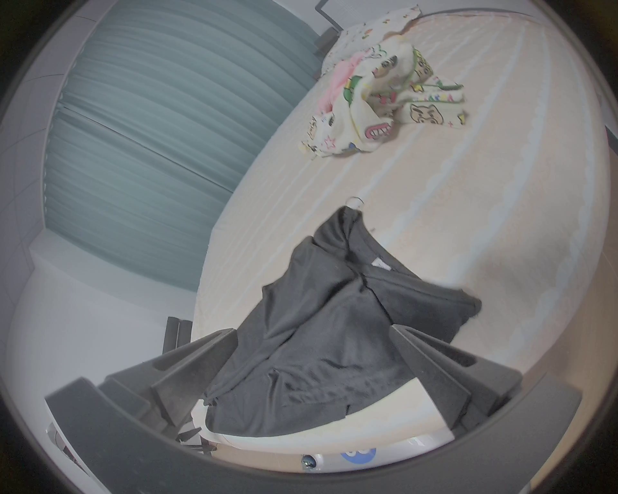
I'm trying to tell which is farther from the camera, pixel [300, 156] or pixel [332, 334].
=> Pixel [300, 156]
how far between pixel [332, 334] and pixel [280, 339]
=> 8.4 cm
What's the straight distance from pixel [181, 318] over to pixel [262, 113]?
=> 249.1 cm
Tell me: pixel [303, 112] or pixel [429, 302], which is nearer the camera?
=> Pixel [429, 302]
